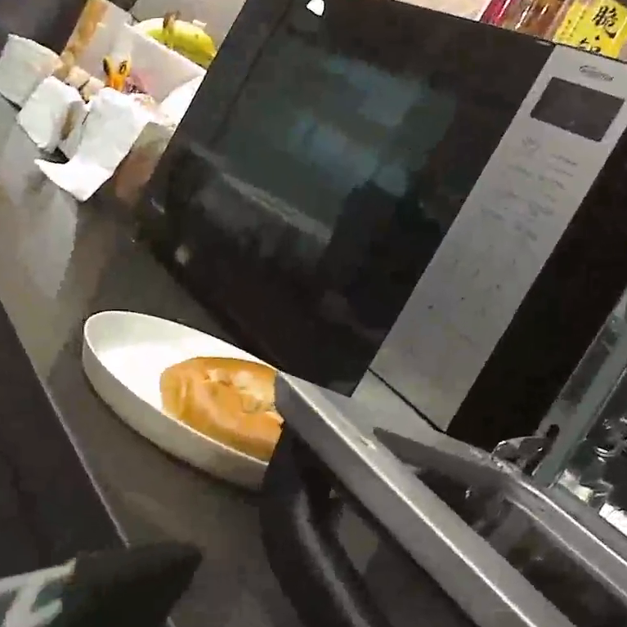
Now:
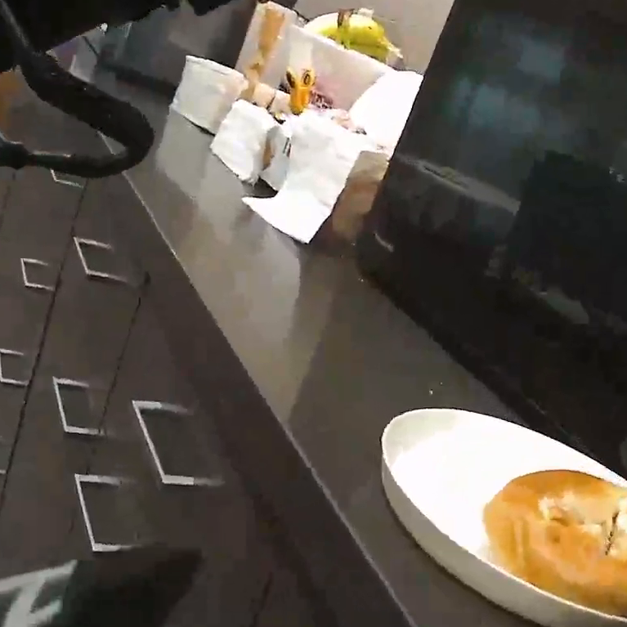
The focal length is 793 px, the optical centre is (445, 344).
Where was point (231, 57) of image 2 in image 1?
[55, 43]
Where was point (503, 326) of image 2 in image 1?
[246, 277]
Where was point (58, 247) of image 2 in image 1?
out of view
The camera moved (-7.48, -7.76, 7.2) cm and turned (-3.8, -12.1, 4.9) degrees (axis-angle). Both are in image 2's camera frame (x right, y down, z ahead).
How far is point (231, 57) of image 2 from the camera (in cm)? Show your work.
Same point in image 1: (55, 43)
Lens distortion: too large to triangulate
Estimated depth ≈ 147.2 cm
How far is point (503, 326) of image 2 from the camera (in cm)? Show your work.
Same point in image 1: (246, 277)
Lens distortion: small
Corrected for the turn = (246, 277) rotated by (3.8, 12.1, -4.9) degrees = (410, 236)
Disparity in x = 410 - 503 = -93 px
Pixels from centre = 410 - 445 = -35 px
Depth = (focal length × move right - pixels from centre × move ahead) / disparity = (793 × (-7.48) - (-35) × 7.2) / (-93) = (-5931.64 - (-252)) / (-93) = -5679.64 / (-93) = 61.1 cm
